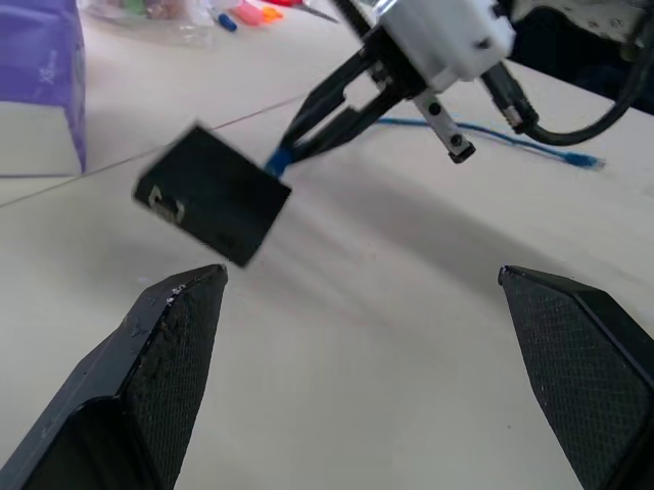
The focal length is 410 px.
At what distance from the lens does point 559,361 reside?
77 mm

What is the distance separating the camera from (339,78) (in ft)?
0.663

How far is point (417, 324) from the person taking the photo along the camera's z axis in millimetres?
219

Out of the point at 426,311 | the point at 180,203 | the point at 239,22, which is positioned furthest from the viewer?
the point at 239,22

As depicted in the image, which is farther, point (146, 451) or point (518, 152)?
point (518, 152)

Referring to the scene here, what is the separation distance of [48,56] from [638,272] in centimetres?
40.5

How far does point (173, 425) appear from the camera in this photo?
70mm

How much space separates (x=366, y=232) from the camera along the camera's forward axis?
270mm

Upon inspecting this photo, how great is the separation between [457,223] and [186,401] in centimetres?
25.8

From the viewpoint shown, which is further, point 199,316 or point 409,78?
point 409,78

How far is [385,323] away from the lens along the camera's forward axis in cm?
21.6

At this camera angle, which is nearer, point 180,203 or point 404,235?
point 180,203

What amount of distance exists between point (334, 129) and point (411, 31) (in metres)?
0.071

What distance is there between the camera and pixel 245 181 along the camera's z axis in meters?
0.194

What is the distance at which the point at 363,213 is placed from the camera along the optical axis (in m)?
0.283

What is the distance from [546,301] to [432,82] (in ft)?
0.412

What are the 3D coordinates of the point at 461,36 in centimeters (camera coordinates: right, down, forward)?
(5.2, -8.2, 15.5)

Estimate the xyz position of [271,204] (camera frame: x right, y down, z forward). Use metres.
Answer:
(-0.027, -0.021, 0.195)

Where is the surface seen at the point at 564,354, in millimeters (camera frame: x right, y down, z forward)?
(45, 20, 75)

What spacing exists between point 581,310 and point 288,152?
193 mm

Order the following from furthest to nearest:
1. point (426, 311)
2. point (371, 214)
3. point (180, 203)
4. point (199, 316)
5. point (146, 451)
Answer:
point (371, 214)
point (426, 311)
point (180, 203)
point (199, 316)
point (146, 451)

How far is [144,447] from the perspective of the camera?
0.061m

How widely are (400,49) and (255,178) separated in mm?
88
